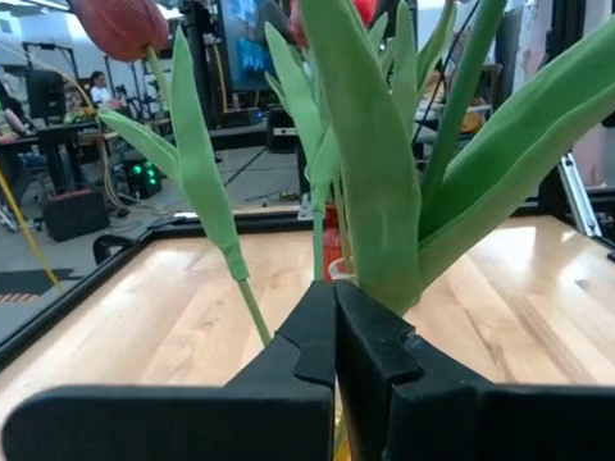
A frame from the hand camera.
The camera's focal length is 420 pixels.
In this picture, how far from the camera is the spot at (208, 379), in mm? Digits only. 387
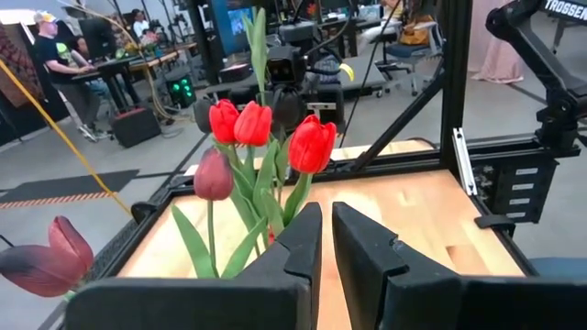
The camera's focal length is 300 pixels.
In this picture, how far from the camera is the spot at (124, 203), in mm? Digits only. 2654
